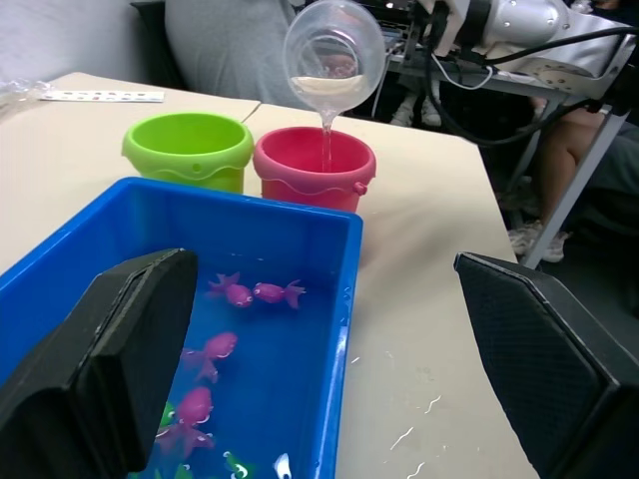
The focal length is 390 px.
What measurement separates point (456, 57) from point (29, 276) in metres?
0.36

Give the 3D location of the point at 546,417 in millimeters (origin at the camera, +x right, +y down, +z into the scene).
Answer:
(39, 30, 65)

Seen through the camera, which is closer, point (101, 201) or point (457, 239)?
point (101, 201)

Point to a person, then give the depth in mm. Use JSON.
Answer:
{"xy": [230, 50], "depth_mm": 886}

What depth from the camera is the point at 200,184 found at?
320 millimetres

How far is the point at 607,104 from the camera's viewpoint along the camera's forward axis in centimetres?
32.9

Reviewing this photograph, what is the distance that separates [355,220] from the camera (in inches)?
11.19

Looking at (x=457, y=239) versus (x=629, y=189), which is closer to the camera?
(x=457, y=239)

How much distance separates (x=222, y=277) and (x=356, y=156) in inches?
6.68

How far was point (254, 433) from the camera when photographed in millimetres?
209

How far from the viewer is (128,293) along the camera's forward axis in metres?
0.07

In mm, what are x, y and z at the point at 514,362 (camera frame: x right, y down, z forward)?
(38, 24, 74)

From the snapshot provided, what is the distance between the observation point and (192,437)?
20.1 centimetres

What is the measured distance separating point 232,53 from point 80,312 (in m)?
0.95

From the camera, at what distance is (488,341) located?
0.278ft

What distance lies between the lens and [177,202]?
29.7 centimetres

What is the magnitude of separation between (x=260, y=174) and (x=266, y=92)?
2.144 ft

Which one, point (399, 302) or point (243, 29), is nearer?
point (399, 302)
